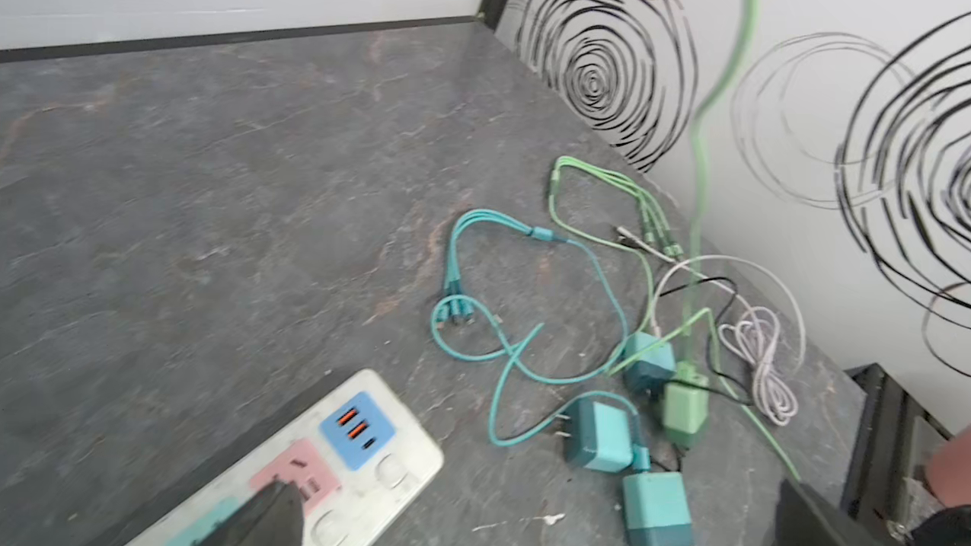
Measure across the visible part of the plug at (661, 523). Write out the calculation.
Actual span ≈ 4.5 cm
Edges: (626, 527), (690, 520)
Span in the image = √((690 − 626)² + (527 − 520)²) = 64 px
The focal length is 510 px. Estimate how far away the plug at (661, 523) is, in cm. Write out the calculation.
Depth = focal length × actual span ÷ span in the image = 510 × 4.5 ÷ 64 = 35.9 cm
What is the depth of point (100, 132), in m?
0.397
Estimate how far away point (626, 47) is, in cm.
72.9
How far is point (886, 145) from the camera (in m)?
0.571
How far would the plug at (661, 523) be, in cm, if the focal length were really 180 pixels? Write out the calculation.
Depth = focal length × actual span ÷ span in the image = 180 × 4.5 ÷ 64 = 12.7 cm
